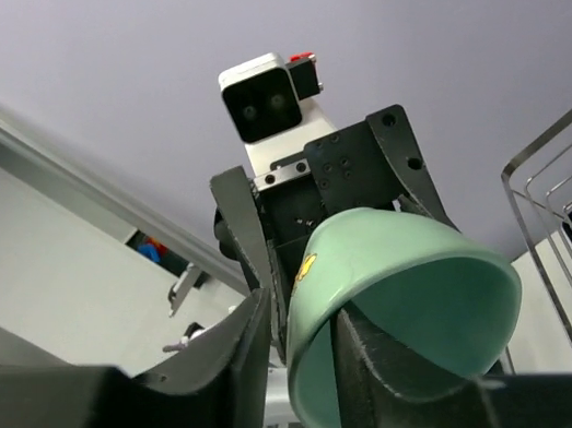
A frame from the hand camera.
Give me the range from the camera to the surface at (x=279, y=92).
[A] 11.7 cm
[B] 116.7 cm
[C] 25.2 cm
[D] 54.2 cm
[C] 25.2 cm
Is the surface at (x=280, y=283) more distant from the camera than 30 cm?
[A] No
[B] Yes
[A] No
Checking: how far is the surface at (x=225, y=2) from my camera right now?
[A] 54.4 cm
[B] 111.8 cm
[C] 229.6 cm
[A] 54.4 cm
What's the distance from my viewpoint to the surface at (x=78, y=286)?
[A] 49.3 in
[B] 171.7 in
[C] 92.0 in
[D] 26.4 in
[C] 92.0 in
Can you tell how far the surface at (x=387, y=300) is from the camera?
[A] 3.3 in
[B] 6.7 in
[B] 6.7 in
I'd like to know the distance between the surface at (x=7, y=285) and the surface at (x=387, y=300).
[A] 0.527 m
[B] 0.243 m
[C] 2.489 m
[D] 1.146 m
[C] 2.489 m
